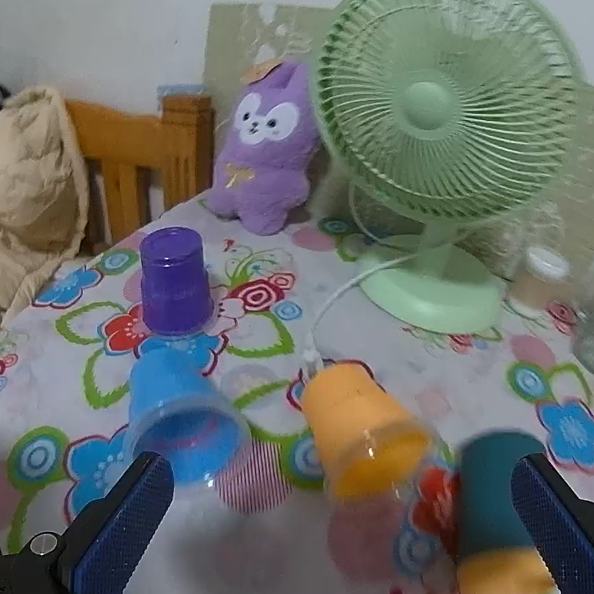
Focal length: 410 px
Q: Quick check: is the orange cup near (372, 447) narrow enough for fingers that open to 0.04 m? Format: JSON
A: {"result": false}
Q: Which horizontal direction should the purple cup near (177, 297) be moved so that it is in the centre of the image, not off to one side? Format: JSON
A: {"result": "right"}
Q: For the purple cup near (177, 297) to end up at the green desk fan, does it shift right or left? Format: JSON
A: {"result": "right"}
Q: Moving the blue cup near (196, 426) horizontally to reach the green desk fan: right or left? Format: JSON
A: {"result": "right"}
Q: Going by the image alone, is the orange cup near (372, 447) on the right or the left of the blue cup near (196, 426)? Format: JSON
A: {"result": "right"}
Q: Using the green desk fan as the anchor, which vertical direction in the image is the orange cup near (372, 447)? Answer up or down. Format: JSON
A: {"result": "down"}
